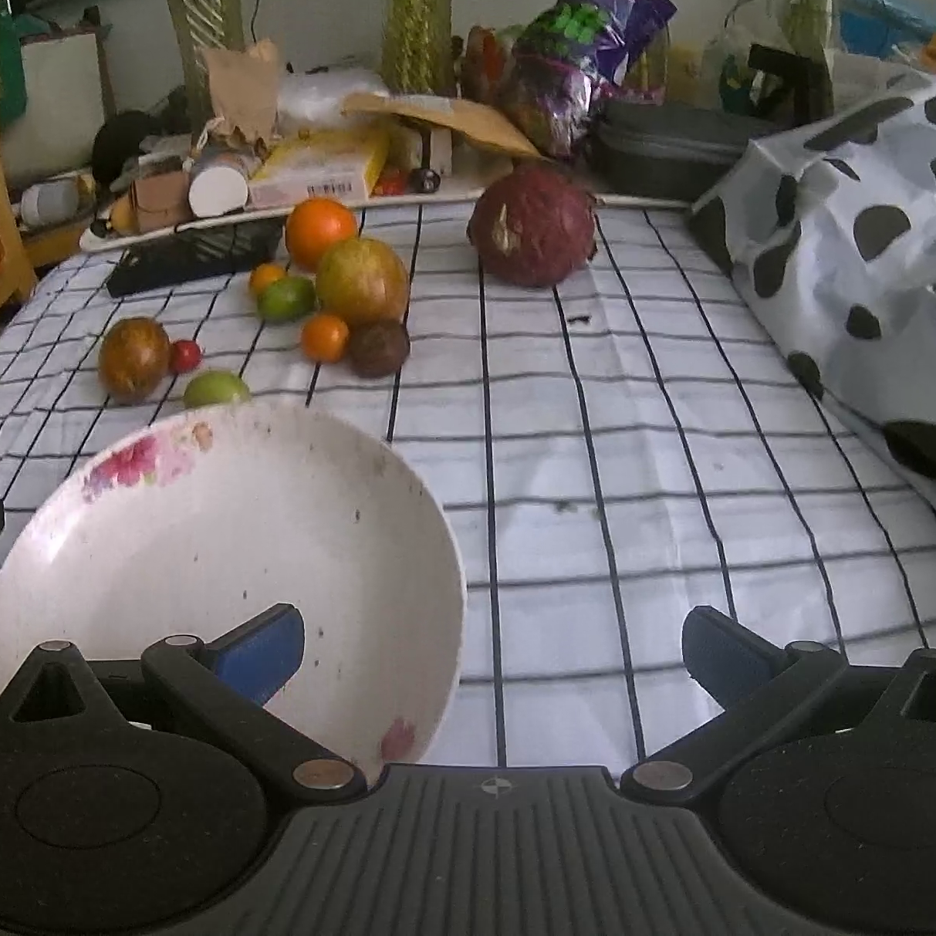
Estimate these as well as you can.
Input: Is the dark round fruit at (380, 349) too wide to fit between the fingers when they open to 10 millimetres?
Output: yes
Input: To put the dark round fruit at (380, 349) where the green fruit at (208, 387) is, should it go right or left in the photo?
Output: left
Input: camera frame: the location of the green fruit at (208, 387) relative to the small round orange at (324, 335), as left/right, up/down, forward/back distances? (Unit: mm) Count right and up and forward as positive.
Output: -52, -32, -35
